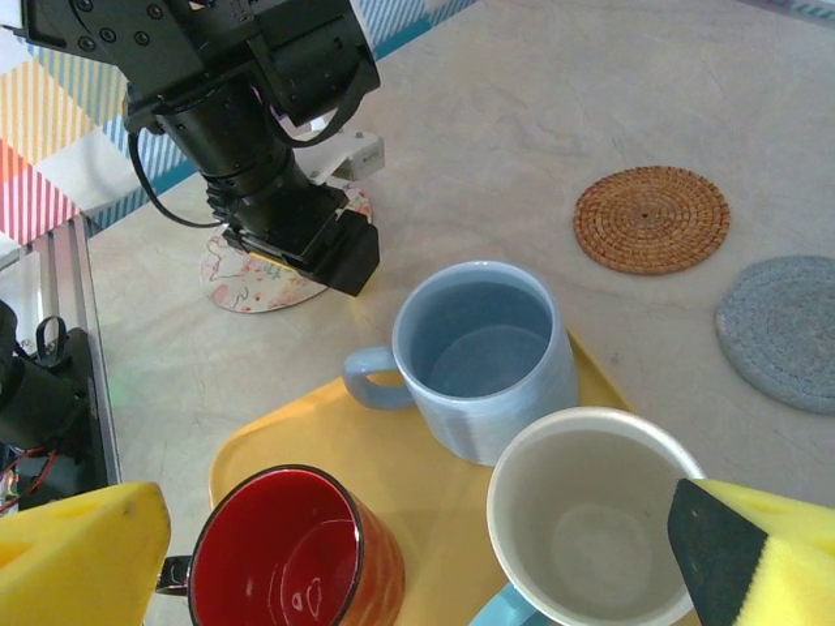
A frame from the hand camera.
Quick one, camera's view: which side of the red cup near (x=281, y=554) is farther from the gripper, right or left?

left

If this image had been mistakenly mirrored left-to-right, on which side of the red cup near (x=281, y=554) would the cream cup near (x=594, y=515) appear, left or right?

left

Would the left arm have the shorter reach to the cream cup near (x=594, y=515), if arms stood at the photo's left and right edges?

no

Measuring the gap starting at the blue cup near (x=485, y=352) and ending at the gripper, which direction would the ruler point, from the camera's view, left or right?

left

